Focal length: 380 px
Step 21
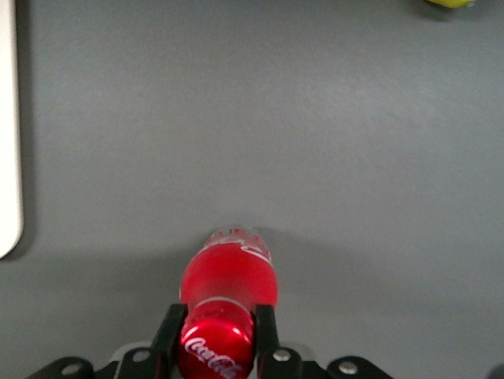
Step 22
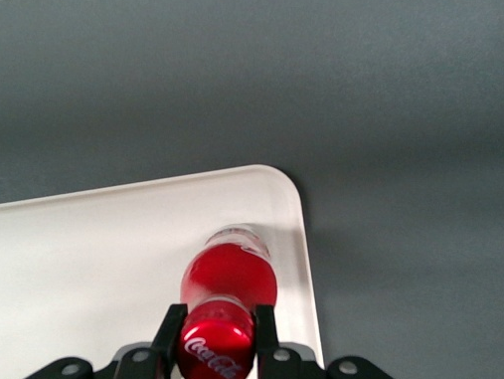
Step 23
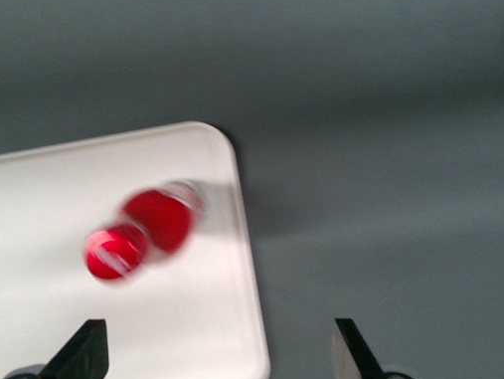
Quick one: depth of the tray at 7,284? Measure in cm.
approx. 36.2 cm
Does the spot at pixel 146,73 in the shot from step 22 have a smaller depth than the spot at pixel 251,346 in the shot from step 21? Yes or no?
no
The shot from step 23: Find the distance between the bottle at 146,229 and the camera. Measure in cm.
approx. 23.2 cm
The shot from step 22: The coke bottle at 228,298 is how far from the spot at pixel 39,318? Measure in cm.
approx. 27.1 cm
